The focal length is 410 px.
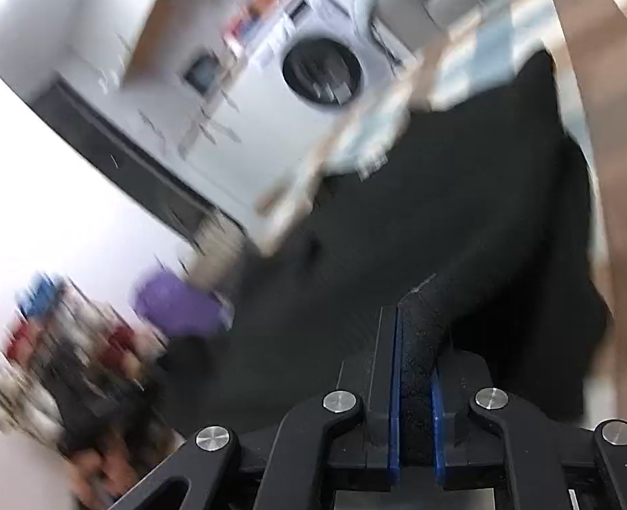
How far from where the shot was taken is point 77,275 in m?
2.034

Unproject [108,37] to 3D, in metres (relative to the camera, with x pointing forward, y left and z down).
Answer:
(2.967, 1.985, -1.839)

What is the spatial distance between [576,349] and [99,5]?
3.979 metres

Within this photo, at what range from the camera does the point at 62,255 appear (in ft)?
6.621

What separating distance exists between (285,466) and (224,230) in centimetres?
204.9

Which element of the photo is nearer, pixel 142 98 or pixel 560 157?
pixel 560 157

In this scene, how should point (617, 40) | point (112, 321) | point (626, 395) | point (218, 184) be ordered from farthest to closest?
1. point (218, 184)
2. point (112, 321)
3. point (617, 40)
4. point (626, 395)

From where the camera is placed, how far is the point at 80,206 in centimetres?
219.4

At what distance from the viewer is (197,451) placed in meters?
0.075

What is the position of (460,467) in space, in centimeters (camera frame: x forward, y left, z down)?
(6.9, -2.6, 4.3)

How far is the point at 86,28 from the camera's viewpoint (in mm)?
2961

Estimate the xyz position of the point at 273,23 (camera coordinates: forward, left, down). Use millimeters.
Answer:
(2305, 324, -1454)

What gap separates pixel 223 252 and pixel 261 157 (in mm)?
1519

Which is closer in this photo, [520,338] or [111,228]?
[520,338]

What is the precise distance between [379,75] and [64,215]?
2.135m

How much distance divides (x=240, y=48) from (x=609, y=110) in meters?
2.889

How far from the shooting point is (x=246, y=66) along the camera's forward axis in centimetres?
265.0

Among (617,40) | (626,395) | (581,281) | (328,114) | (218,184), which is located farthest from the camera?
(218,184)

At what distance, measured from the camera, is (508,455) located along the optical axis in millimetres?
63

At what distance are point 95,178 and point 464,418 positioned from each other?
2714 millimetres

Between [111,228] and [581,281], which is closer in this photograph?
[581,281]

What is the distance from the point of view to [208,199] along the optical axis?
3761 mm

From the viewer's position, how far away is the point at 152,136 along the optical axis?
348.5cm
